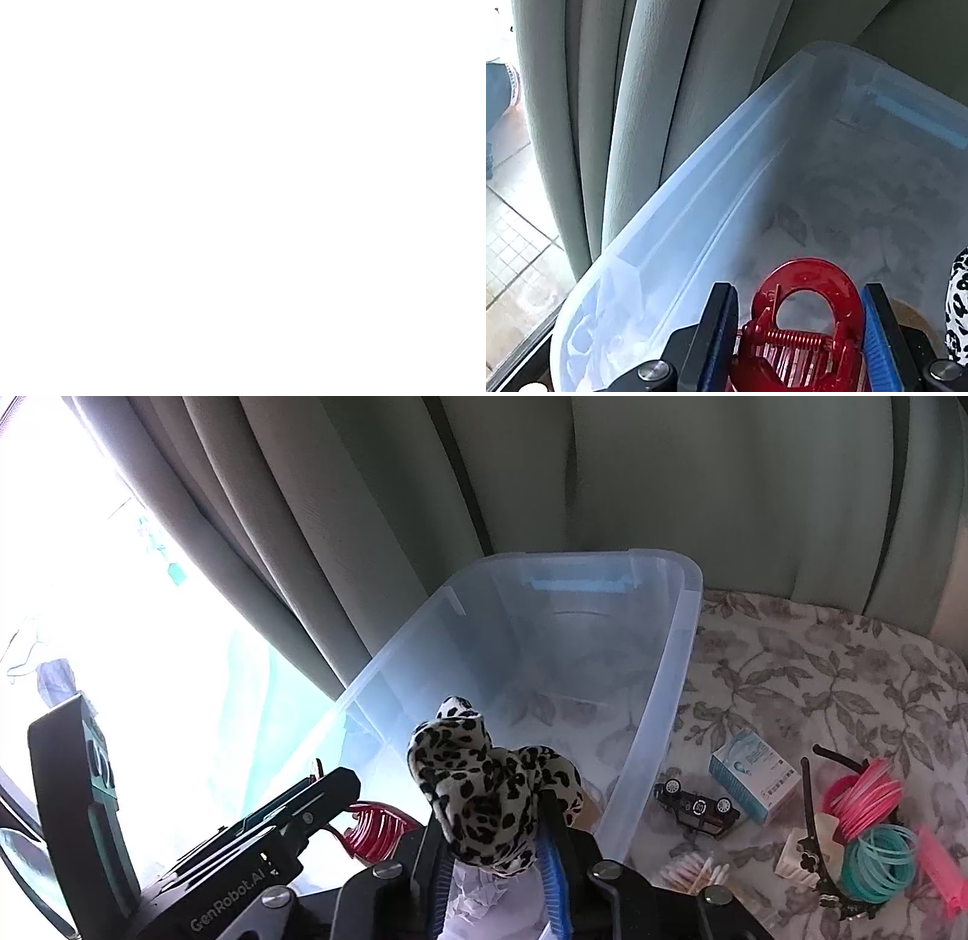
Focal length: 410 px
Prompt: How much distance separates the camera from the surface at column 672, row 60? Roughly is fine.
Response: 223 mm

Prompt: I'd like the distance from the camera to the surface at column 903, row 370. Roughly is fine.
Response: 74 mm

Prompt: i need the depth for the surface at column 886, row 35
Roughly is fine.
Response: 443 mm

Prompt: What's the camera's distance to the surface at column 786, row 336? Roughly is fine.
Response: 113 mm

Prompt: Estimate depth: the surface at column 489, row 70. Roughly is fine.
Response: 1049 mm

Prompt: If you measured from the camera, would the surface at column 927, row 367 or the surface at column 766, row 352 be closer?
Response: the surface at column 927, row 367

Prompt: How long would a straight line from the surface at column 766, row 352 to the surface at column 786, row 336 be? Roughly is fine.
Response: 8 mm

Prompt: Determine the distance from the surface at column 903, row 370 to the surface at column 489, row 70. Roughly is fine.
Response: 1315 mm

